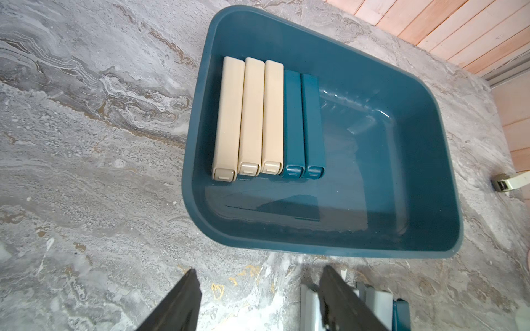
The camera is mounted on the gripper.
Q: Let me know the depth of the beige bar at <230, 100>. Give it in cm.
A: 22 cm
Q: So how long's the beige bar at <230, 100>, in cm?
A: 14 cm
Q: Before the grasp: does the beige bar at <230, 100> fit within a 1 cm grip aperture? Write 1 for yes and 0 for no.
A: 0
